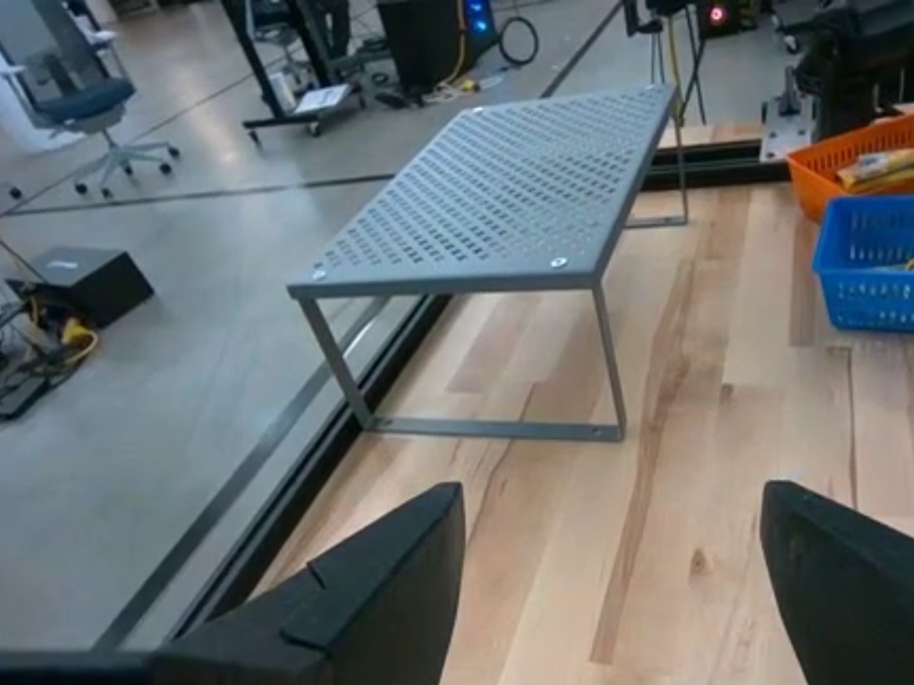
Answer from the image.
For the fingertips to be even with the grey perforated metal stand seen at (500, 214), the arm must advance 38.3cm.
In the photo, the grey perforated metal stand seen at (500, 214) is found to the left of the gripper.
